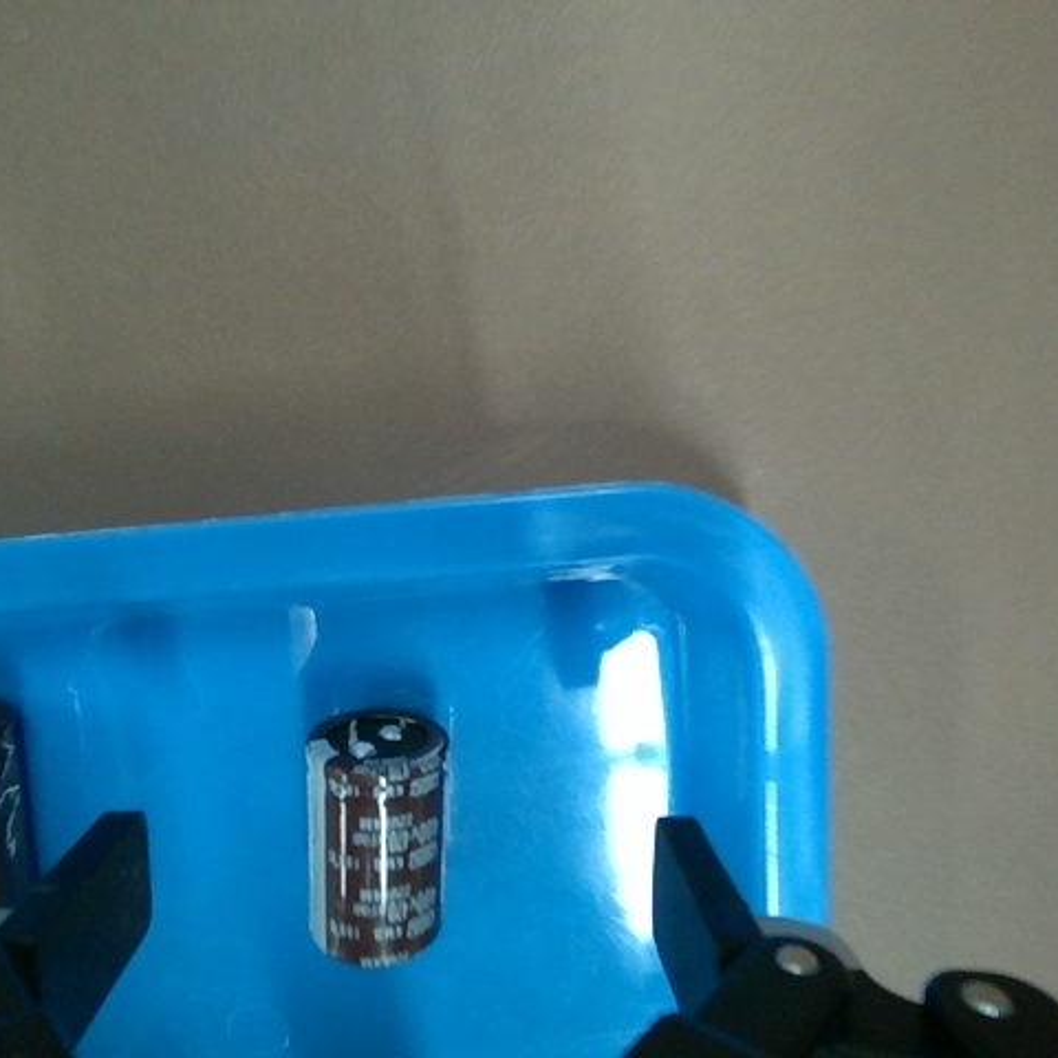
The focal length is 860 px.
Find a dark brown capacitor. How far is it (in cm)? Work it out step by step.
Position in the image: (375, 761)
Endpoints: (376, 713), (376, 966)
Span in pixels = 966 - 713 = 253 px
Physical span ~ 5.3 cm
Distance = focal length * physical span / span in pixels = 860 * 5.3 / 253 = 18.0 cm
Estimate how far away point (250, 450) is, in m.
0.187
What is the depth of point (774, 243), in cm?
17.4
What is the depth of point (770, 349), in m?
0.178
